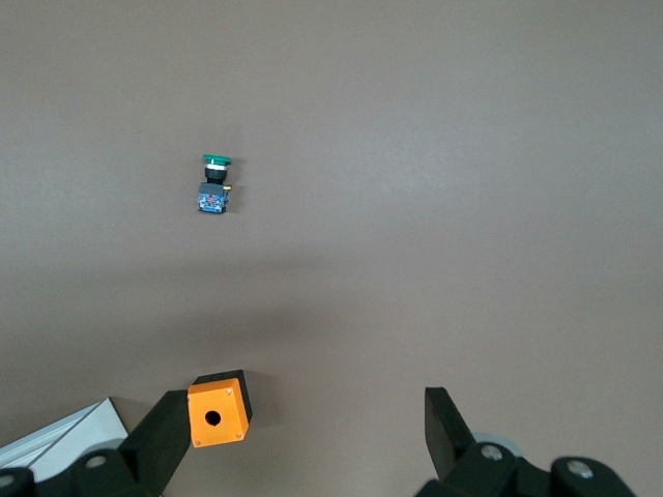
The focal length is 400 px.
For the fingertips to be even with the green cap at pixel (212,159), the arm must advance 40.0 cm.
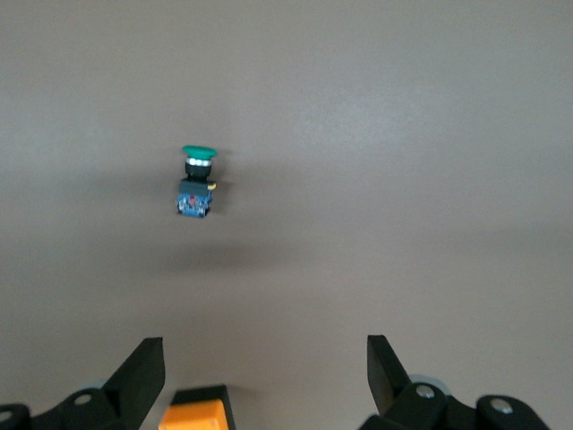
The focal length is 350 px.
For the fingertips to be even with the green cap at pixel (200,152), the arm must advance 23.1 cm.
